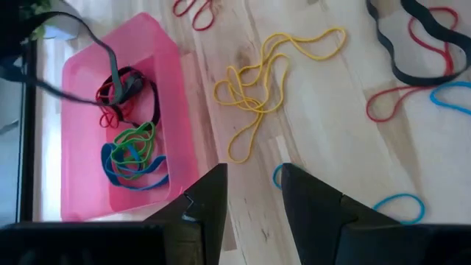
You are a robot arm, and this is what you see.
how far left right up down to get on the translucent pink bin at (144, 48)
I need it in centimeters.
16.1 centimeters left and 5.6 centimeters up
How far does the translucent pink bin lie from the point of view of this shot? I need it in centimeters.
38.4 centimeters
